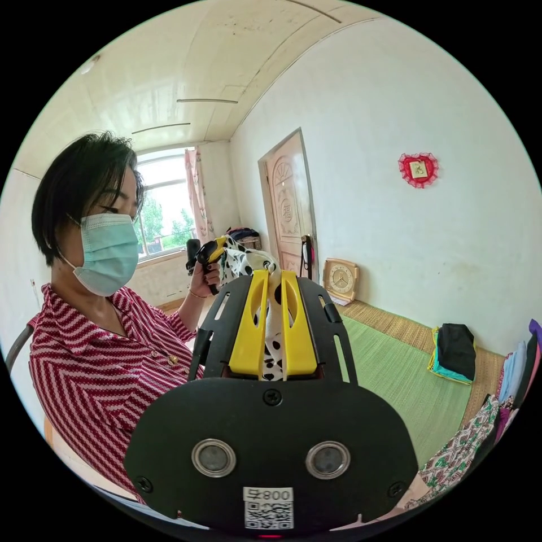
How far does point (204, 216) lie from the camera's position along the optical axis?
2.315 metres

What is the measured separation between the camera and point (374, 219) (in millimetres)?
909

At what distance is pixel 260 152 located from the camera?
5.372 feet

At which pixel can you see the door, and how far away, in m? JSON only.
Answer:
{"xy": [288, 209], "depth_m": 1.695}

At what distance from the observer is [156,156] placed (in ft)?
5.901

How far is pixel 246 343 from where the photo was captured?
6.8 centimetres

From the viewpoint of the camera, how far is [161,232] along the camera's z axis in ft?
7.481

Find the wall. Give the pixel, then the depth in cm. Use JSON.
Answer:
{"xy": [395, 237], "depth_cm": 82.3}

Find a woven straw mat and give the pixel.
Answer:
[406,389]

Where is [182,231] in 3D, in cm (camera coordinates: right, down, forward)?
(-154.8, -75.5, 244.0)

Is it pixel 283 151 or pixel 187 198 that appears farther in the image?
pixel 187 198

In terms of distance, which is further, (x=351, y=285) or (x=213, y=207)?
(x=213, y=207)

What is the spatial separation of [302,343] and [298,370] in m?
0.013

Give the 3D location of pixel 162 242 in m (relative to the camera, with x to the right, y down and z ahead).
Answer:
(-1.886, -0.566, 2.319)

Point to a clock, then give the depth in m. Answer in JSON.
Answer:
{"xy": [340, 279], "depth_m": 1.278}

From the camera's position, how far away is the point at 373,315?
0.949 metres

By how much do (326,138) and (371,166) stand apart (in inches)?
18.20

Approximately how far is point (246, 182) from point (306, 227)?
134.0 centimetres

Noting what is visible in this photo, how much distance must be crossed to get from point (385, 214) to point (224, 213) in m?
2.384

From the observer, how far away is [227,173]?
2354 millimetres

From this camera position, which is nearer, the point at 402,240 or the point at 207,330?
the point at 207,330
